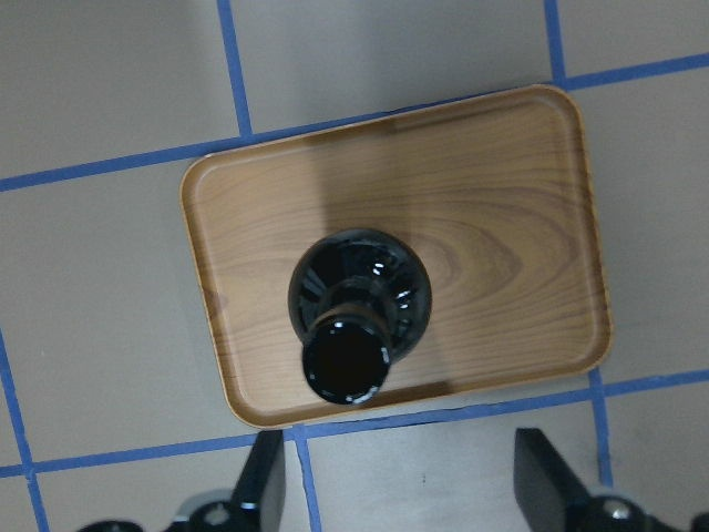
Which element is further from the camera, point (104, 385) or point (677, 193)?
point (104, 385)

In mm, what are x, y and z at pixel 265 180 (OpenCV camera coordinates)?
(-74, -67, 402)

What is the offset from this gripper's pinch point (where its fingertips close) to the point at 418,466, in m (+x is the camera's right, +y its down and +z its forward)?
(0.037, 0.109, 0.266)

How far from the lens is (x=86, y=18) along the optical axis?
0.397 meters

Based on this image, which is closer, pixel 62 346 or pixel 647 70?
pixel 647 70

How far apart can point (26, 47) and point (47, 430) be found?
12.42 inches

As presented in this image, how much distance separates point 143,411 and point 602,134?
16.97 inches

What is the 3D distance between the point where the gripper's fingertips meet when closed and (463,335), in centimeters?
25.9

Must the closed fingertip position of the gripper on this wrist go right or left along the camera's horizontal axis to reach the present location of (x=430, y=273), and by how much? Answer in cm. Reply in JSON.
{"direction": "right", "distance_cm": 4.4}

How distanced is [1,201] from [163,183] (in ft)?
0.447

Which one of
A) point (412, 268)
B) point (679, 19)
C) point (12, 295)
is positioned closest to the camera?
point (412, 268)

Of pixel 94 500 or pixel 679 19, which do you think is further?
pixel 94 500

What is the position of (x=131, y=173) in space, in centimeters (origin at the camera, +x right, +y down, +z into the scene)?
(-18.2, -7.3, 40.9)

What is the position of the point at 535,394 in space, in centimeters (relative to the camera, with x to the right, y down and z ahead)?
(14.3, 10.4, 41.5)

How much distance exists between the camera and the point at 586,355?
0.404 metres

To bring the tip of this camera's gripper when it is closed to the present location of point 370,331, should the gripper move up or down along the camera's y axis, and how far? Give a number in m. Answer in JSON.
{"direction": "up", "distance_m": 0.036}

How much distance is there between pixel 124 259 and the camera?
16.40 inches

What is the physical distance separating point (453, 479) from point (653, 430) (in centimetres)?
16.6

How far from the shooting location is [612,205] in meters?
0.396

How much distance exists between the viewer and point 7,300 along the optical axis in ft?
1.394

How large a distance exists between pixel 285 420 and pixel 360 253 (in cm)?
22.4

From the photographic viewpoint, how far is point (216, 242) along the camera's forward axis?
0.409 m

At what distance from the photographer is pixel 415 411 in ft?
1.381

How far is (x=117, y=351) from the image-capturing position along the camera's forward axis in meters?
0.426

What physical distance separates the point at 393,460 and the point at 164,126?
0.328 m

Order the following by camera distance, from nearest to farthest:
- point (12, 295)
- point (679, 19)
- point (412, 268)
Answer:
1. point (412, 268)
2. point (679, 19)
3. point (12, 295)

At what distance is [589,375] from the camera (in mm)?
411
